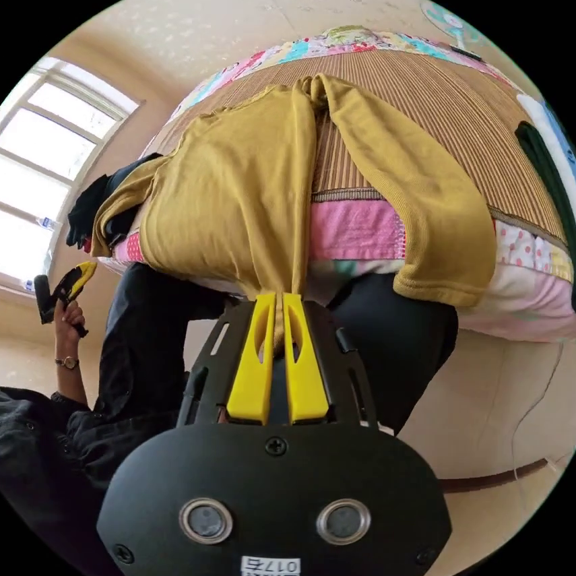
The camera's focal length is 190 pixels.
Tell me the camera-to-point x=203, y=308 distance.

About 0.732 m

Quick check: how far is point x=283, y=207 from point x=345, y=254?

About 0.107 m

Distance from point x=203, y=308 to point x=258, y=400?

About 0.757 m

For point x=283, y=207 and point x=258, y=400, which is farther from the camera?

Point x=283, y=207

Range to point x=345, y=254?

About 0.232 m

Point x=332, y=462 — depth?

About 0.037 m

